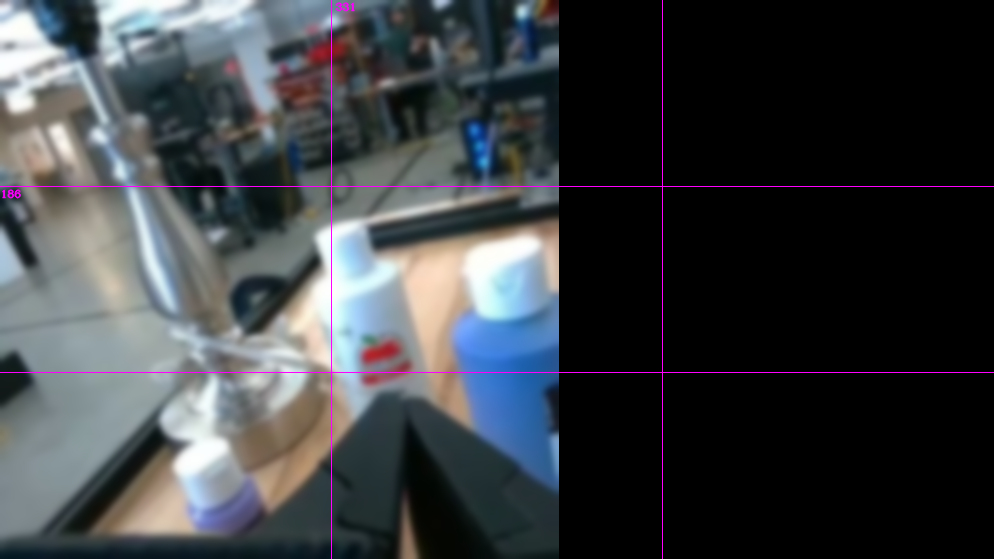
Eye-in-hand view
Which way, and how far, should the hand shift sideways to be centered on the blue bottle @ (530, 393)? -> 5.6 cm to the right.
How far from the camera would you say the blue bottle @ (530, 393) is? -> 21.0 cm.
